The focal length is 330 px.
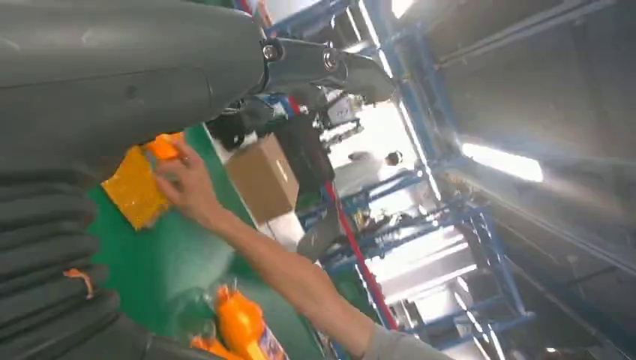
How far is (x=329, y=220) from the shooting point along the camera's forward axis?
1157 millimetres
